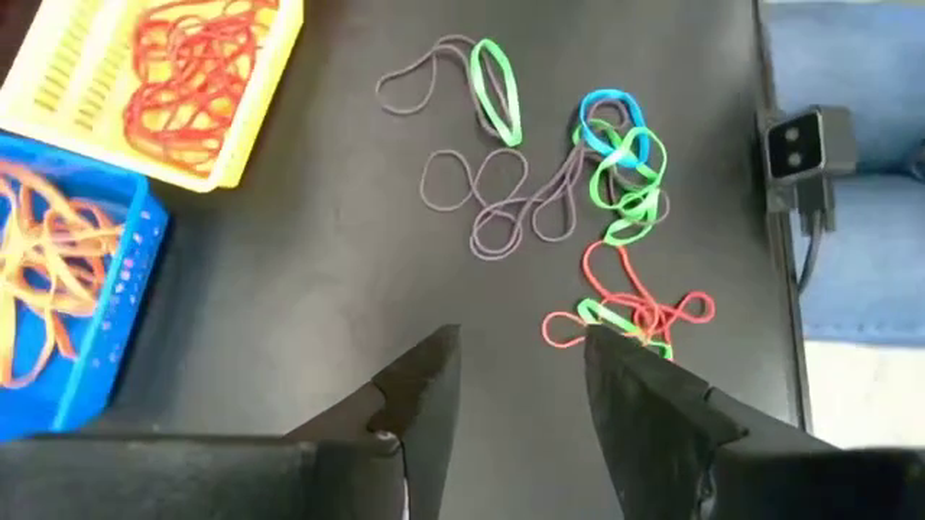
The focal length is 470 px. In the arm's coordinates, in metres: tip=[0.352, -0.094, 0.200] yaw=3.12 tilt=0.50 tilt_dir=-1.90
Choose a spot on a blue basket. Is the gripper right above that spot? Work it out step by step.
Blue basket: pixel (65, 312)
Spot straight below the gripper: (433, 331)
Error right in the picture ~ -0.214 m
Error up in the picture ~ 0.012 m
Picture right, in the arm's axes = (cos(yaw), sin(yaw)) = (cos(3.12), sin(3.12)) = (-1.000, 0.022)
Picture up, in the arm's axes = (-sin(yaw), cos(yaw)) = (-0.022, -1.000)
Move = error right * picture right + error up * picture up = -0.214 * (-1.000, 0.022) + 0.012 * (-0.022, -1.000) = (0.214, -0.017) m
Goal = tip + move = (0.352, -0.094) + (0.214, -0.017) = (0.566, -0.111) m
Length of the move = sqrt(0.214**2 + (-0.017)**2) = 0.215 m
Lined up (within 0.02 m)? 0.215 >= 0.02, so no
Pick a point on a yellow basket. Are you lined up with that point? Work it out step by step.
Yellow basket: pixel (159, 80)
Spot straight below the gripper: (433, 331)
Error right in the picture ~ -0.176 m
Error up in the picture ~ 0.158 m
Picture right, in the arm's axes = (cos(yaw), sin(yaw)) = (cos(3.12), sin(3.12)) = (-1.000, 0.022)
Picture up, in the arm's axes = (-sin(yaw), cos(yaw)) = (-0.022, -1.000)
Move = error right * picture right + error up * picture up = -0.176 * (-1.000, 0.022) + 0.158 * (-0.022, -1.000) = (0.173, -0.162) m
Goal = tip + move = (0.352, -0.094) + (0.173, -0.162) = (0.525, -0.256) m
Length of the move = sqrt(0.173**2 + (-0.162)**2) = 0.237 m
Lined up (within 0.02 m)? 0.237 >= 0.02, so no
